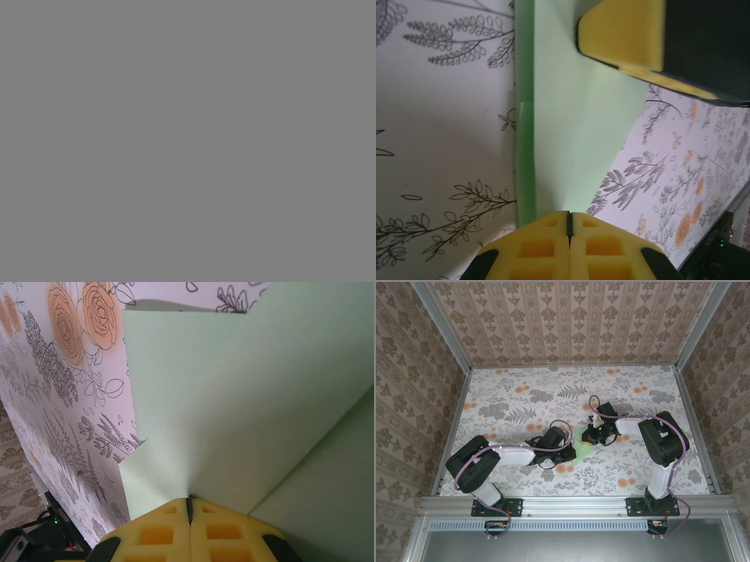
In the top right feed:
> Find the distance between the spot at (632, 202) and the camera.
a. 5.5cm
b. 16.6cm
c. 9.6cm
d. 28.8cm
b
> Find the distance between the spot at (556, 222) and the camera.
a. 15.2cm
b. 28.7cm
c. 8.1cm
c
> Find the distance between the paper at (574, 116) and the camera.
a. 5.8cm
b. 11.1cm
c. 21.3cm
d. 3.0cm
b
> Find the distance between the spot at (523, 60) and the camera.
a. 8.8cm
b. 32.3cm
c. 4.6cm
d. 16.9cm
a
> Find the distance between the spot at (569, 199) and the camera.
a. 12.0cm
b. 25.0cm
a
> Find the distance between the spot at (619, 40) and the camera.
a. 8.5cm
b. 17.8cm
a
